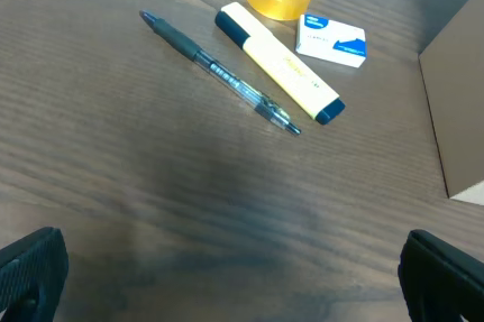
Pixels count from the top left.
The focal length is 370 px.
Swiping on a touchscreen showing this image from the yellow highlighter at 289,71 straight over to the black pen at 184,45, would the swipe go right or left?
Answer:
left
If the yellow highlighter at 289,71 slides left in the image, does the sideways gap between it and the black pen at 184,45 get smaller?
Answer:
yes
